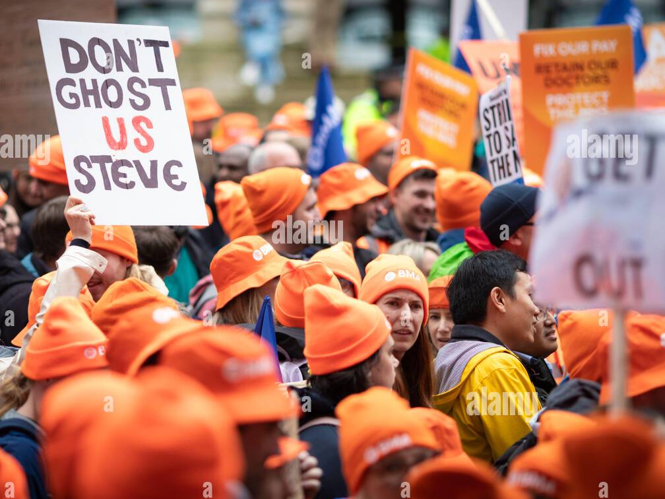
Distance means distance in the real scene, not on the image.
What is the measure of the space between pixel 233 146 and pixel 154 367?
6.06 metres

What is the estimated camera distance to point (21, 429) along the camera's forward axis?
12.9ft

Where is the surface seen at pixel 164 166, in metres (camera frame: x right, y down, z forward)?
(-0.80, -0.40, 5.49)

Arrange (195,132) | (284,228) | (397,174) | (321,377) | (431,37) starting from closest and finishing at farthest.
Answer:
(321,377) → (284,228) → (397,174) → (195,132) → (431,37)

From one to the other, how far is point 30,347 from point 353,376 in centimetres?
117

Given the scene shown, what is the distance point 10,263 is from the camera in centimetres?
671

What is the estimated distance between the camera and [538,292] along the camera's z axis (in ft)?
10.6

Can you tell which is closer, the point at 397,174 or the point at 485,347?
the point at 485,347

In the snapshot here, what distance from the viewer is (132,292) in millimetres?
4498

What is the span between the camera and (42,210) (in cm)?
641

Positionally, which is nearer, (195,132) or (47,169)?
(47,169)

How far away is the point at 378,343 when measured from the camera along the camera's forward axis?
429 centimetres

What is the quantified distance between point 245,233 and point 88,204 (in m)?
1.97

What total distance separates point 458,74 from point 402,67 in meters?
5.99

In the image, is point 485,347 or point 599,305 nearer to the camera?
point 599,305

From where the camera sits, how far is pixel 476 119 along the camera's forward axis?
1156 cm

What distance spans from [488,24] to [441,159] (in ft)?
6.20

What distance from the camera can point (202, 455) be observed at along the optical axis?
8.27 feet

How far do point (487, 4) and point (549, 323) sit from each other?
581 centimetres

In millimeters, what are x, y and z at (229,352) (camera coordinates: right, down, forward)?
(-273, 274, 3074)

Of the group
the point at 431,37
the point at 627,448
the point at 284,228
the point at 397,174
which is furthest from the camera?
the point at 431,37

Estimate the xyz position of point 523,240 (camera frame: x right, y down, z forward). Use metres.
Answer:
(1.03, -0.05, 6.27)

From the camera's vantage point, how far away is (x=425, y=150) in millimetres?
9036
